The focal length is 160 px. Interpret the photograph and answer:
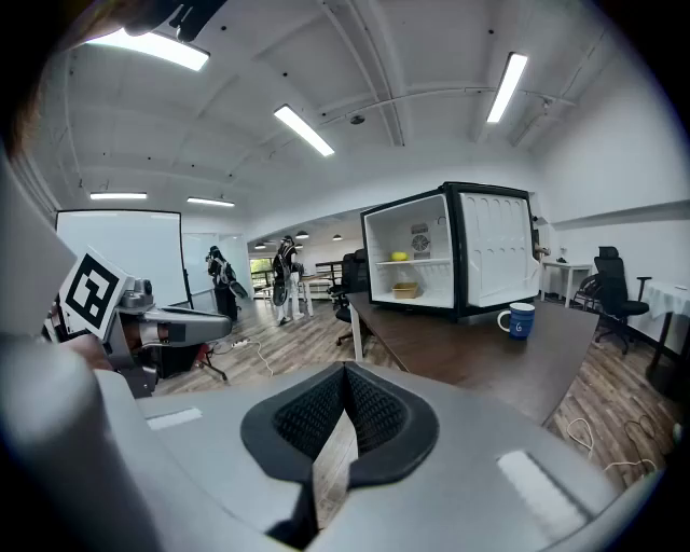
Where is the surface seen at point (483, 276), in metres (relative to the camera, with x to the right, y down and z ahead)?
(0.459, 0.000, 0.447)

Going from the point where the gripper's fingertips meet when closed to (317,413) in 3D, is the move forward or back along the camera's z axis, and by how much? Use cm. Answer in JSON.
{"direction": "back", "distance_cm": 3.3}

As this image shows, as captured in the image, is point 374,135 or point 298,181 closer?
point 374,135

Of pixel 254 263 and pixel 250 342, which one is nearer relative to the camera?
pixel 250 342

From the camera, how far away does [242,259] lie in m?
4.697

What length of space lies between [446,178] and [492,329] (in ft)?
11.720

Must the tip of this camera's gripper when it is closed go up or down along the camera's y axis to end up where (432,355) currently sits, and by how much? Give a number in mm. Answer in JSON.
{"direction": "down", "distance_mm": 149}

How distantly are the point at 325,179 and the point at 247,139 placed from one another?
1.948 m

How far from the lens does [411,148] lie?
285.4 cm

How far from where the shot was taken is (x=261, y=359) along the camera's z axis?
166.4 cm

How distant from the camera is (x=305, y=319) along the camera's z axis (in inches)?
113.96

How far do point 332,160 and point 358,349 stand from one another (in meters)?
4.068

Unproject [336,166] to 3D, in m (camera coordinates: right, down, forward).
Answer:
(-0.208, -2.631, 3.451)

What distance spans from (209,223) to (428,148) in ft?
19.161

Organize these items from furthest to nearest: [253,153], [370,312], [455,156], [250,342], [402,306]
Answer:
[253,153], [455,156], [250,342], [370,312], [402,306]

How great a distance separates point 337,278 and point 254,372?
2848mm

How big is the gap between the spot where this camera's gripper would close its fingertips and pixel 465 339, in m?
0.479

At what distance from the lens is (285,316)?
2886mm

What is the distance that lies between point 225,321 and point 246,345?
2405 millimetres

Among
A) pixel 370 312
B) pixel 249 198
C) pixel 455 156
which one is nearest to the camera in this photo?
pixel 370 312

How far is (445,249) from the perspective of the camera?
27.84 inches

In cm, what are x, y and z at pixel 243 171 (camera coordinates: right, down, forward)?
(-264.2, -270.3, 336.2)

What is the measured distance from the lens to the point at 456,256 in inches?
18.87

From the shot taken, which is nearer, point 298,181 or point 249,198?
point 298,181

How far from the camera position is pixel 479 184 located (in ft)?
1.438

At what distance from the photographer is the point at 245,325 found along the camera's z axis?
2802 millimetres

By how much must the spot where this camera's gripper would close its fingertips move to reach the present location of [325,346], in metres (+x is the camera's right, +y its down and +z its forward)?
(-0.247, 0.811, 1.801)
